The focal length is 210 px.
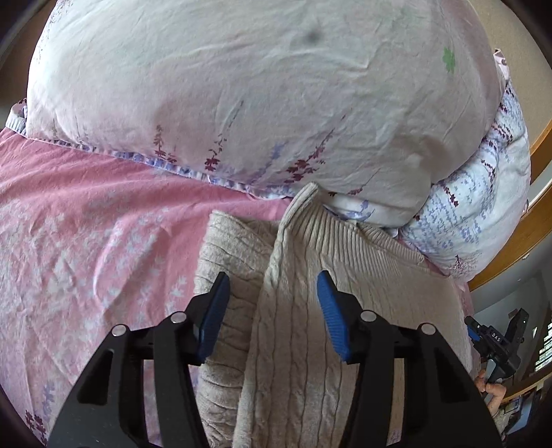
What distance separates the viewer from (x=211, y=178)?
18.2cm

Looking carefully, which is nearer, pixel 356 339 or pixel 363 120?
pixel 356 339

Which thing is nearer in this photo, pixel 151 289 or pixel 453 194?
pixel 151 289

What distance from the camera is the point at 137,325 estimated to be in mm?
97

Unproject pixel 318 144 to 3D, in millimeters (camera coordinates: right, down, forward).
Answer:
(29, -53, 131)

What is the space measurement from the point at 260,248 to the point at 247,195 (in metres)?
0.07

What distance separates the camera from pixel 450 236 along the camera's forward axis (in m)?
0.25

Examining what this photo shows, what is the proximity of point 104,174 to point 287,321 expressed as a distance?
0.18m

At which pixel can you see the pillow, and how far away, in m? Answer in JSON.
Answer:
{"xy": [241, 86], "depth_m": 0.094}

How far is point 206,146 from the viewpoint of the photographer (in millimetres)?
127

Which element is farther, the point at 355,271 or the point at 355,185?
the point at 355,271

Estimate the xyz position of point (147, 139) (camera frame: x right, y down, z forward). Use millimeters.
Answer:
(-83, -56, 112)

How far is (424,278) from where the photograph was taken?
0.903 ft

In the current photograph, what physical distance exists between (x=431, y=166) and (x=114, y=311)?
0.956 feet

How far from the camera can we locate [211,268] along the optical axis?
123 millimetres

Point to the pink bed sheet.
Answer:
[86,224]

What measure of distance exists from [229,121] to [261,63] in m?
0.04

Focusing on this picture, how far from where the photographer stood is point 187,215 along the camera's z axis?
0.15 metres

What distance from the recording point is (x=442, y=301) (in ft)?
0.90
